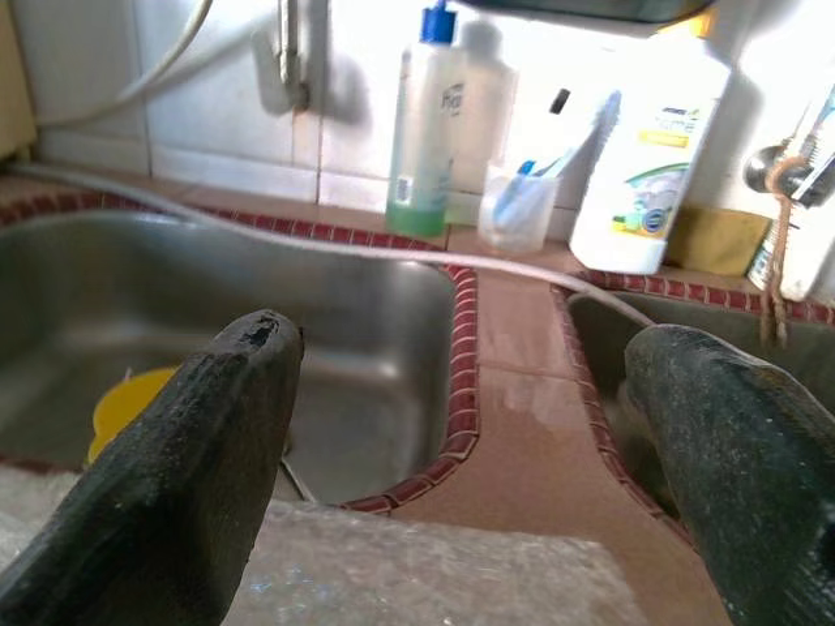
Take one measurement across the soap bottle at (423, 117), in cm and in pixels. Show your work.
Real size ≈ 5.5 cm
Endpoints: (397, 114), (457, 121)
Size in pixels = √((457 - 397)² + (121 - 114)²) = 60 px
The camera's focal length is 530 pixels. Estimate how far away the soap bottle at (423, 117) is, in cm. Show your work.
Depth = focal length · real size / size in pixels = 530 · 5.5 / 60 = 48.6 cm
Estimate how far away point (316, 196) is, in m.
0.575
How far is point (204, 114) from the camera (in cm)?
54.9
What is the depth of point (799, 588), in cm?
6.0
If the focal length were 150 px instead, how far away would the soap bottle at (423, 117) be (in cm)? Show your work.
Depth = focal length · real size / size in pixels = 150 · 5.5 / 60 = 13.8 cm
